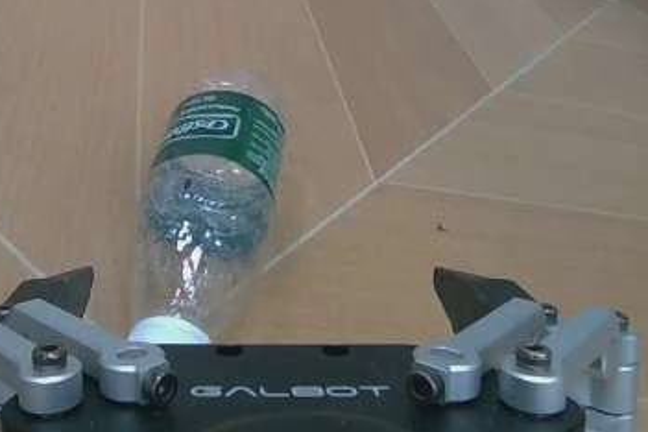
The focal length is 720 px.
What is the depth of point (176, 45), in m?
0.508
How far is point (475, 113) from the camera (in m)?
0.533
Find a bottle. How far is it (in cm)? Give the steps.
Position in the image: (220, 156)
Endpoints: (142, 200), (270, 219)
Size in pixels = sqrt((270 - 142)^2 + (219 - 200)^2) = 129 px
Physical size: about 5.6 cm
Depth = focal length * physical size / size in pixels = 720 * 5.6 / 129 = 31.3 cm
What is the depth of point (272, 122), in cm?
35.4
